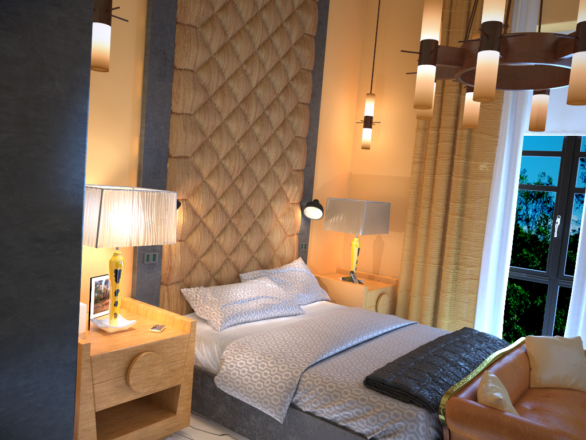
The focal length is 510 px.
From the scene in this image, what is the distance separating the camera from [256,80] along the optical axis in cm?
395

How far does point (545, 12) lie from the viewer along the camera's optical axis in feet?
13.7

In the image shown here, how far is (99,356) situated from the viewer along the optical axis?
2468mm

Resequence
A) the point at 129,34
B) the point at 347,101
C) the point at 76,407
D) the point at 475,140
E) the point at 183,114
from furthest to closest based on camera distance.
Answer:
the point at 347,101, the point at 475,140, the point at 183,114, the point at 129,34, the point at 76,407

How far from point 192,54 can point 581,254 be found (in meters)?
3.28

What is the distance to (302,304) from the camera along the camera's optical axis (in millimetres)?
4128

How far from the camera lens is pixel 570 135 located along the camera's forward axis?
4265 millimetres

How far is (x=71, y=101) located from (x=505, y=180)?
3.65 m

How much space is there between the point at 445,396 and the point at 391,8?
13.0 ft

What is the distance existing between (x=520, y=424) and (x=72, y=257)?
190 cm

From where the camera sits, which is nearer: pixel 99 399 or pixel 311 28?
pixel 99 399

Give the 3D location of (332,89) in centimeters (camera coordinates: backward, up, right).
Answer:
(-492, 136, 39)

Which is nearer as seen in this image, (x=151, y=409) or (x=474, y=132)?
(x=151, y=409)

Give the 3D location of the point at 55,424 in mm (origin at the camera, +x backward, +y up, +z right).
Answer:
(-1739, -663, -813)

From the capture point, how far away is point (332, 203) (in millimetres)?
4663

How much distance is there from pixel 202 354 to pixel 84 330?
74 centimetres

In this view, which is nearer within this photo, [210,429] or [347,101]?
[210,429]

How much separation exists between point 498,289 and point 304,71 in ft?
8.26

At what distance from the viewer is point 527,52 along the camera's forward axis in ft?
7.32

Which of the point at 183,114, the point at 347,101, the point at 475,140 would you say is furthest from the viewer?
the point at 347,101

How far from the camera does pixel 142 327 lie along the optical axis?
2.94m

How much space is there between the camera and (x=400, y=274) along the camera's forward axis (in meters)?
4.79

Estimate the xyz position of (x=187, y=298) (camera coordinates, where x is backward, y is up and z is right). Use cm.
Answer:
(-359, -48, -75)
